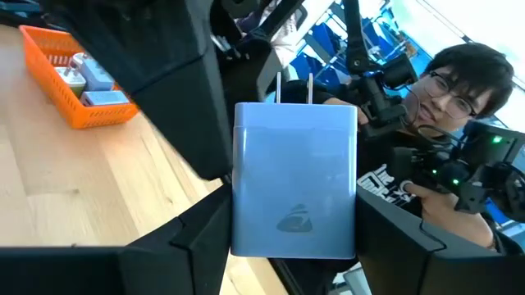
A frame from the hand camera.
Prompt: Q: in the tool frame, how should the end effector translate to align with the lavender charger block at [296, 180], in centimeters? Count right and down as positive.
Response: (0.1, -1.3)

